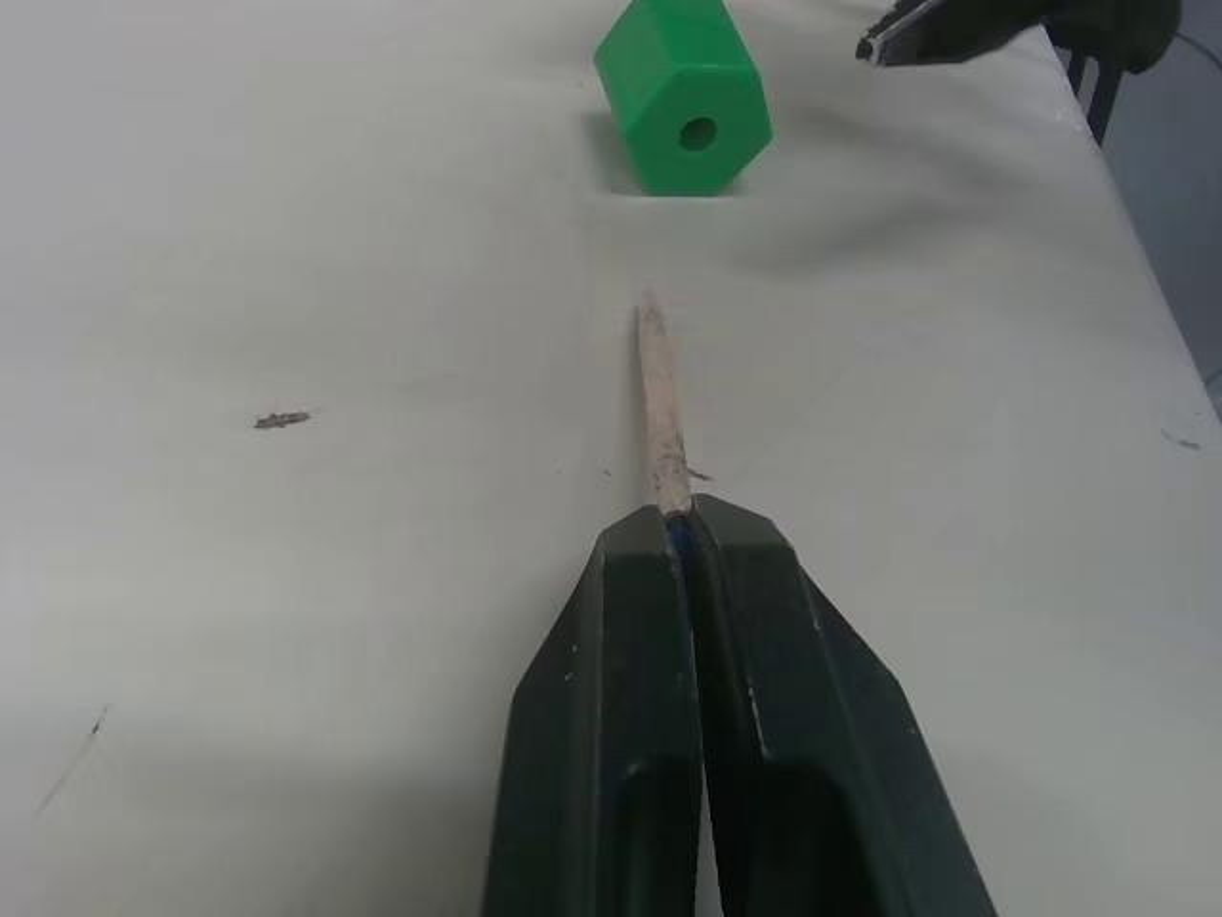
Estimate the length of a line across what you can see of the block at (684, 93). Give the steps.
True size ≈ 2.8 cm
Edges: (613, 117), (756, 70)
Apparent size = √((756 − 613)² + (117 − 70)²) = 151 px
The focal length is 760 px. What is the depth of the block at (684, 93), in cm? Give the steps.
Depth = focal length × true size ÷ apparent size = 760 × 2.8 ÷ 151 = 14.1 cm
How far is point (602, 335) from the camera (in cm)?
12.5
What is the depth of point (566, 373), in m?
0.12
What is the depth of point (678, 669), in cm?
6.3
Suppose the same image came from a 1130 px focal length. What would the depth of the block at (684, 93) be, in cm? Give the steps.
Depth = focal length × true size ÷ apparent size = 1130 × 2.8 ÷ 151 = 21.0 cm
